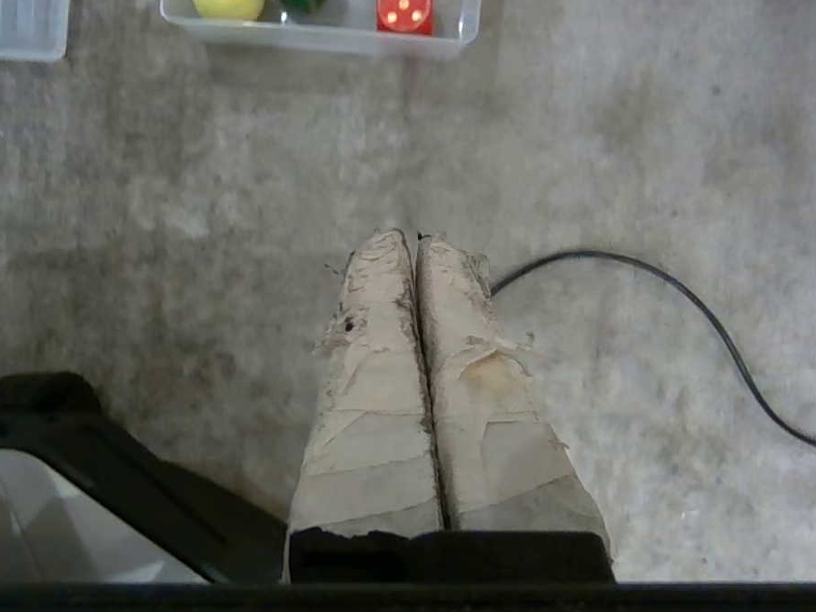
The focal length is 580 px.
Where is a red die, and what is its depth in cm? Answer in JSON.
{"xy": [405, 15], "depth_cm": 49.1}
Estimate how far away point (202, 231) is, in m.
0.564
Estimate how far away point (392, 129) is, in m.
0.548
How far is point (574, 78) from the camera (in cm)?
53.6
